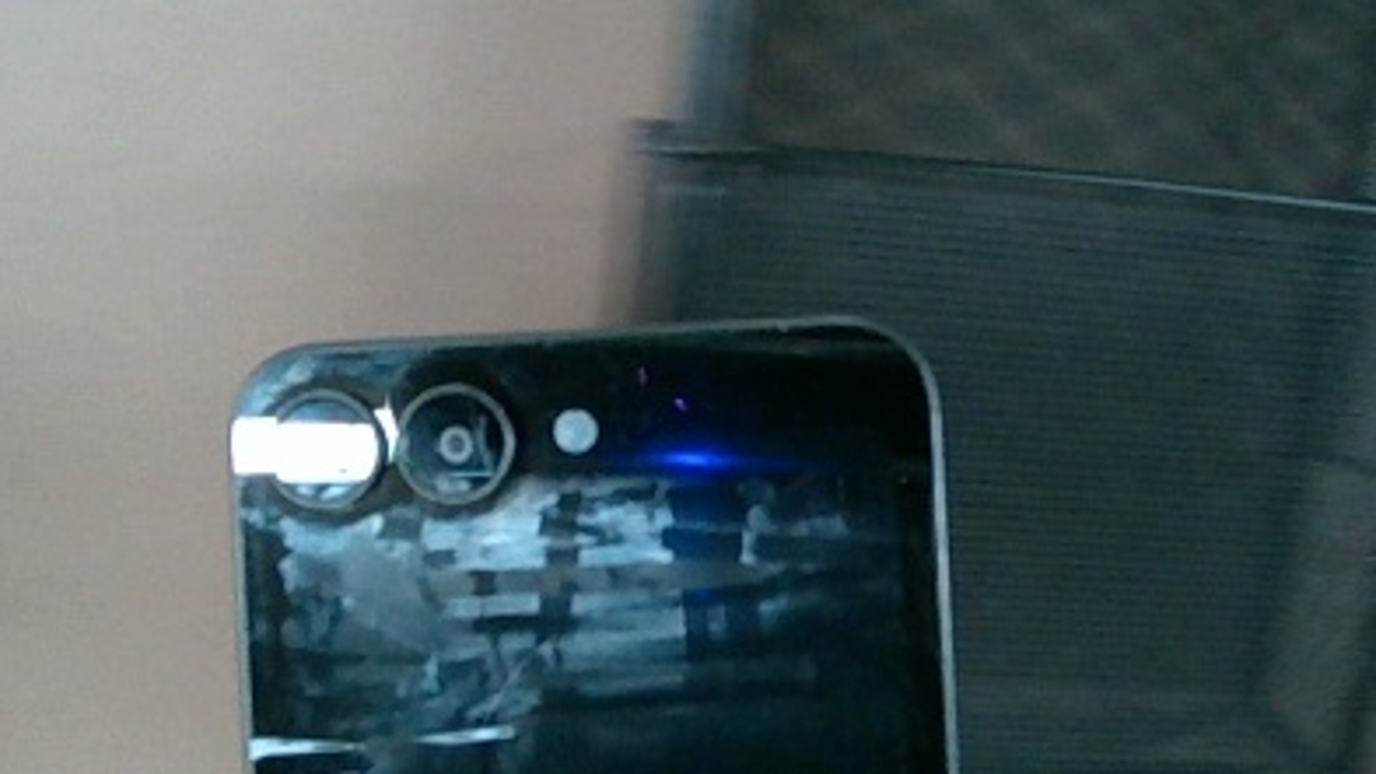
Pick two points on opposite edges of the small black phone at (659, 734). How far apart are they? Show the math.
Real size ≈ 7.0 cm
Edge pixels: (250, 755), (950, 720)
Apparent size = √((950 - 250)² + (755 - 720)²) = 701 px
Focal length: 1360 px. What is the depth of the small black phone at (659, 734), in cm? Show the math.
Distance = focal length · real size / apparent size = 1360 · 7.0 / 701 = 13.6 cm
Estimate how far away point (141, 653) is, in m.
0.447
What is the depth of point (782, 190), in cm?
30.1
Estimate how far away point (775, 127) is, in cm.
43.3
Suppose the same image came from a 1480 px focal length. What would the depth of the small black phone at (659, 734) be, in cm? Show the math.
Distance = focal length · real size / apparent size = 1480 · 7.0 / 701 = 14.8 cm
